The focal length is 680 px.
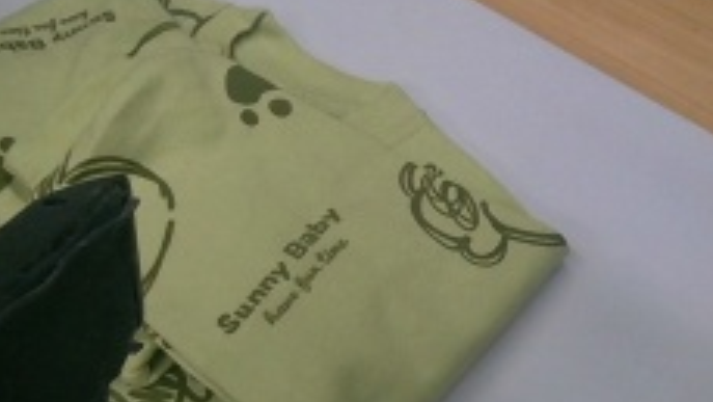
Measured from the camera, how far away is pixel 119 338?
8.4 cm

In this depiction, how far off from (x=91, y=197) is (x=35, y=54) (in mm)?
205

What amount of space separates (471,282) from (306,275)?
50 millimetres

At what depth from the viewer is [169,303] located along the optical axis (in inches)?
7.66

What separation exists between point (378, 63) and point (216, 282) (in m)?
0.110

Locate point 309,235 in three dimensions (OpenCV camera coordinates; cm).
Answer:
(-1.4, 1.0, 21.3)

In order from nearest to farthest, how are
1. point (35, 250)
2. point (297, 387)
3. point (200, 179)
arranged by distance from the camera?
point (35, 250) → point (297, 387) → point (200, 179)

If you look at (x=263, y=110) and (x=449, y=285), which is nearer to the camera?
(x=449, y=285)

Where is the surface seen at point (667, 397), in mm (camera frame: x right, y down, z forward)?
(86, 54, 187)

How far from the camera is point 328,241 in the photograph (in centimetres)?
21.2

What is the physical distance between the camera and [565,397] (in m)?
0.188

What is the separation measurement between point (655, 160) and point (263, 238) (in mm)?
137

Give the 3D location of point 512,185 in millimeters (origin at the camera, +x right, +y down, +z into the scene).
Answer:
(53, -5, 228)

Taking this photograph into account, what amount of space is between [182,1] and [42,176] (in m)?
0.098

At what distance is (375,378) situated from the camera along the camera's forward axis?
0.189m

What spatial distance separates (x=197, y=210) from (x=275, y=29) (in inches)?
3.48

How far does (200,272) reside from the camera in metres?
0.202

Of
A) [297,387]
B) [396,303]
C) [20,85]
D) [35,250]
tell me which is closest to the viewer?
[35,250]

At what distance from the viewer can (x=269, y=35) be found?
264 millimetres

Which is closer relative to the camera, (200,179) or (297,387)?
(297,387)

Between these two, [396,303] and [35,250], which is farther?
[396,303]

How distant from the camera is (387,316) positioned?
0.653 feet

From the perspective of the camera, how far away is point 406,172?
0.741 feet
